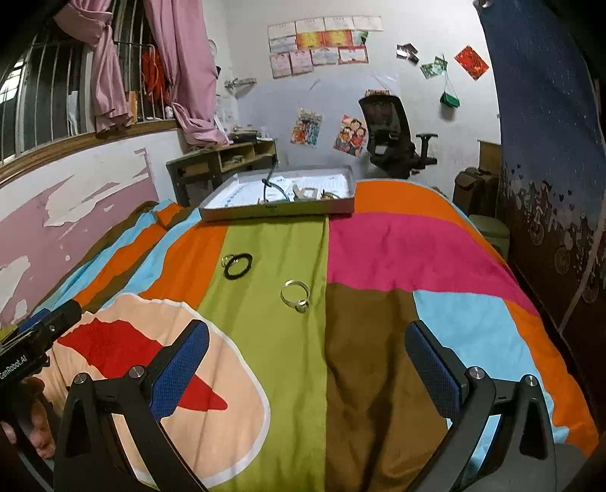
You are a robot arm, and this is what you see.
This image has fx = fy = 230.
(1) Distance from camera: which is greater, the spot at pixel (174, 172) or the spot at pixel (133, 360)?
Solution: the spot at pixel (174, 172)
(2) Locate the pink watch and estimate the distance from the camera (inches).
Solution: not in view
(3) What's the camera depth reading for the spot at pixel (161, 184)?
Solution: 46.7 inches
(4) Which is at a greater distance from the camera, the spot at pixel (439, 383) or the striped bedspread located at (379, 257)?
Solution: the striped bedspread located at (379, 257)
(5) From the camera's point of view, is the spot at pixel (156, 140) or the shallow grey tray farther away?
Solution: the spot at pixel (156, 140)
